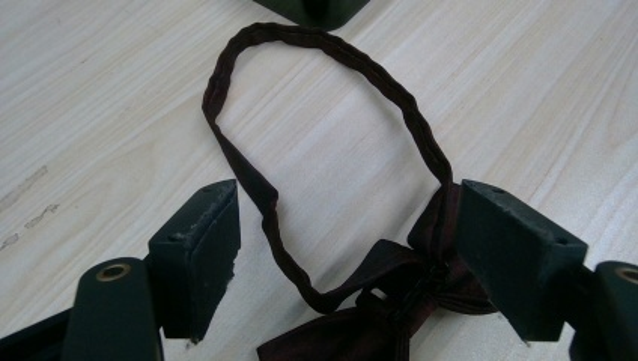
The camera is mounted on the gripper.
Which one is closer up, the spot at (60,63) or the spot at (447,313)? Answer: spot at (447,313)
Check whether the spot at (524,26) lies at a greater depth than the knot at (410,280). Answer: yes
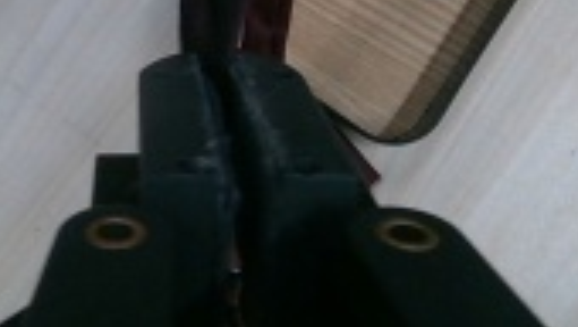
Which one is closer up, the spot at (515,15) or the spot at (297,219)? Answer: spot at (297,219)
